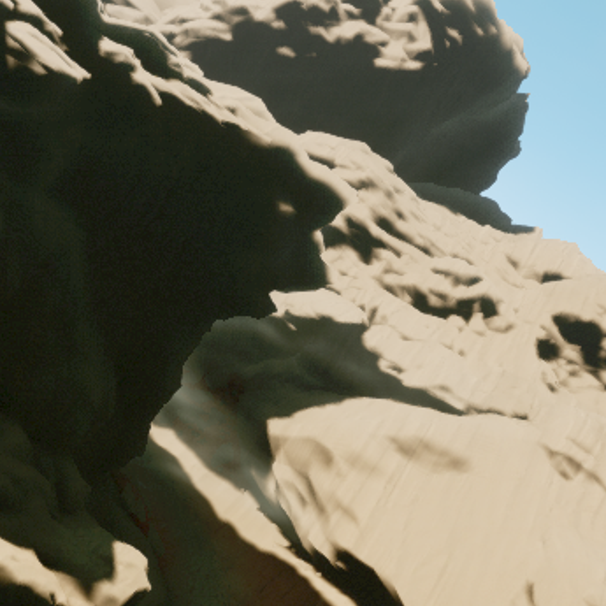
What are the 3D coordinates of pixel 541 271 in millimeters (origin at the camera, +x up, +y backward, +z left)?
(2670, -53261, -22485)

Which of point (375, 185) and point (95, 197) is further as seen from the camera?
point (375, 185)

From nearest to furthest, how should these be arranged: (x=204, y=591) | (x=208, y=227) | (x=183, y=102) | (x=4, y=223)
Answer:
1. (x=4, y=223)
2. (x=183, y=102)
3. (x=208, y=227)
4. (x=204, y=591)

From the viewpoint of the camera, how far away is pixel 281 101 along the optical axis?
217 ft

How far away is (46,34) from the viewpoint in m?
16.4

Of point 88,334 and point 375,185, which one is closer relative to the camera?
point 88,334

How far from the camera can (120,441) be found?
21008 mm

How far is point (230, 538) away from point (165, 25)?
2254 inches

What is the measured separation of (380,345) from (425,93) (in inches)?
1583

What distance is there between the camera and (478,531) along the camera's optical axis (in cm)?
2534

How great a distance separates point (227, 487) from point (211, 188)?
1965 cm

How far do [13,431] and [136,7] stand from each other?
64.7 meters

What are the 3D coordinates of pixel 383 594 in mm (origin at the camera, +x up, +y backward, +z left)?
(-13988, -25280, -3890)

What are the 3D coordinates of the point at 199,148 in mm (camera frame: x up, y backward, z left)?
(5363, -20982, 3672)

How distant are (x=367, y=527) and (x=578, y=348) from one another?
2409 centimetres

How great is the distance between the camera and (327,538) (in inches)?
1107

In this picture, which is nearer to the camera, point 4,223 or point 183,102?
point 4,223

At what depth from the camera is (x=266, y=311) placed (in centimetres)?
2367

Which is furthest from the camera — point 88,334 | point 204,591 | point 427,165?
point 427,165

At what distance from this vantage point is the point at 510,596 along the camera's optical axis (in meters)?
22.5

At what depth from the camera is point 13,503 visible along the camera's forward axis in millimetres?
11975

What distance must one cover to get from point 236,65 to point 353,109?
13.8 meters

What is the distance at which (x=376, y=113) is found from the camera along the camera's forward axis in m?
67.1
